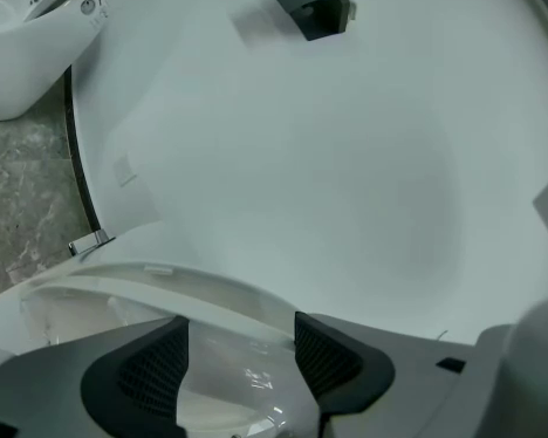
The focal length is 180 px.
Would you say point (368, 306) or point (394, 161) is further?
point (368, 306)

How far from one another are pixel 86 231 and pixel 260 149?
0.796m

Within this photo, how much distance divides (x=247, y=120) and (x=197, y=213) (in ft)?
0.902

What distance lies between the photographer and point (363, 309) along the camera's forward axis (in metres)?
0.446

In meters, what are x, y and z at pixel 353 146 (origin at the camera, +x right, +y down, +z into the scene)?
(0.178, -0.158, 0.376)

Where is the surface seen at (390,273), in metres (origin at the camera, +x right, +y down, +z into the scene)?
(0.303, 0.134, 0.417)

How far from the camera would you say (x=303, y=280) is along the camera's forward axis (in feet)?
1.477

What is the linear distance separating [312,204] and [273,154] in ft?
0.477

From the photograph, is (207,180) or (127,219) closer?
(207,180)

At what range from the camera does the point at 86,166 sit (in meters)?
0.471

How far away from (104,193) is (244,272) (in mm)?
607

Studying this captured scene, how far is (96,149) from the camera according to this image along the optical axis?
450 mm

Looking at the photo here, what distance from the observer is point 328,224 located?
416 millimetres

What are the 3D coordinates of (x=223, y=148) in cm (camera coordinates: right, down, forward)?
(-12.1, -17.7, 40.9)

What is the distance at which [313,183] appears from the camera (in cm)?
40.2

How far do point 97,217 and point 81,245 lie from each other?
58.8 cm

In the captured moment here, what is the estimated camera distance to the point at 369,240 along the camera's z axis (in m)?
0.411

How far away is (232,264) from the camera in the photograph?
18.44 inches

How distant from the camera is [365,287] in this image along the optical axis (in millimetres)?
433

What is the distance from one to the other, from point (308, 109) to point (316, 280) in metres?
0.410
